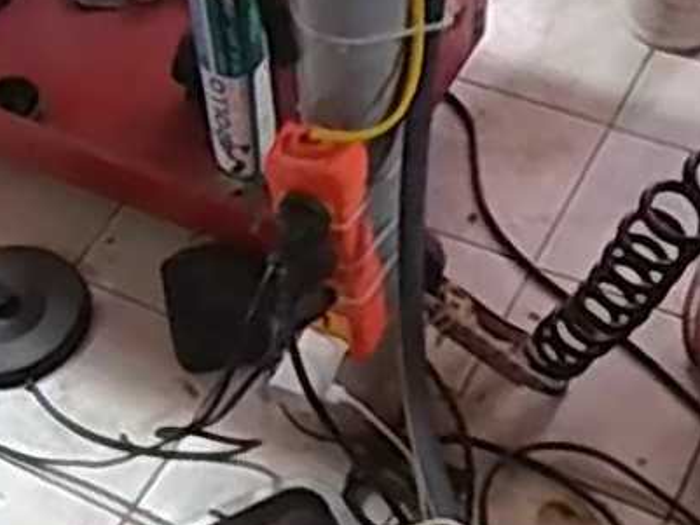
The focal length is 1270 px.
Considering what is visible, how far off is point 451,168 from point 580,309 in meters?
0.305

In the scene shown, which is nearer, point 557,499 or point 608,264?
point 608,264

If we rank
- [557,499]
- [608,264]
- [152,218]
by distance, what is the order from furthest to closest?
1. [152,218]
2. [557,499]
3. [608,264]

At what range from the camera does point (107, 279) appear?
1.303 metres

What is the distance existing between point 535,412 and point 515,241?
0.218 meters

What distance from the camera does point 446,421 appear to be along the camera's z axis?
3.628 feet

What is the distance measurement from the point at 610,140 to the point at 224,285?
1.506ft

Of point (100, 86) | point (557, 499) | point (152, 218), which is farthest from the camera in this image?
point (100, 86)

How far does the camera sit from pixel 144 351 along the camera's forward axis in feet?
3.932

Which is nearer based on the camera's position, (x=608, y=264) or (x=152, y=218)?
(x=608, y=264)

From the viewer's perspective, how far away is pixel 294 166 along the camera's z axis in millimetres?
809

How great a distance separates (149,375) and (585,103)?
57.6 centimetres

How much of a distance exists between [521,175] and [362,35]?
1.992ft

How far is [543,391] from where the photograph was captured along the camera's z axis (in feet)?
3.761

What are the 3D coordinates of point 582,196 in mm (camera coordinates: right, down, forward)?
(236, -66, 1340)

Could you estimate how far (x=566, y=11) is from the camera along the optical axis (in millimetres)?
1558

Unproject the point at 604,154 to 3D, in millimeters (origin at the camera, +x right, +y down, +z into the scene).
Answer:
(263, -110, 1365)

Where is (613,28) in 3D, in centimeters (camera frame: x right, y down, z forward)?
(30.2, -26.8, 153.1)

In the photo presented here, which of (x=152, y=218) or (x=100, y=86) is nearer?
(x=152, y=218)

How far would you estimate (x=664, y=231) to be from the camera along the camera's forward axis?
88.8cm

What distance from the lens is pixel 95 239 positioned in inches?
52.42

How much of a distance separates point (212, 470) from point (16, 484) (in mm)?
182

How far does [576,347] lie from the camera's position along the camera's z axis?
1.111m
